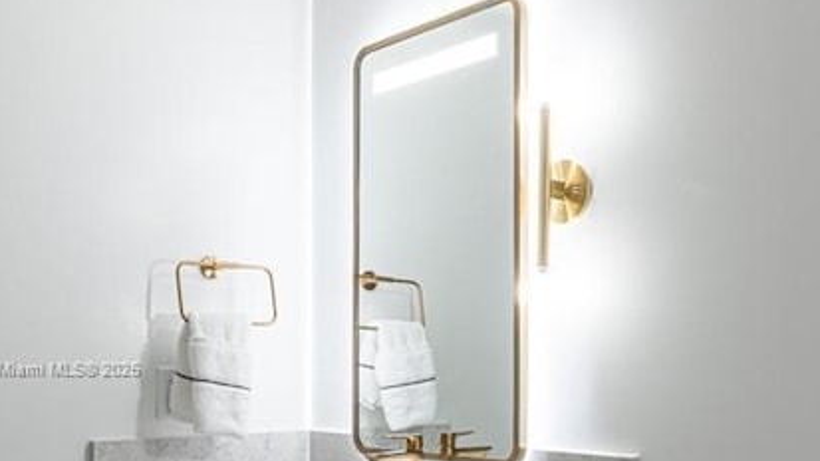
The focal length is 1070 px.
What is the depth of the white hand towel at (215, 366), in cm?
245.1
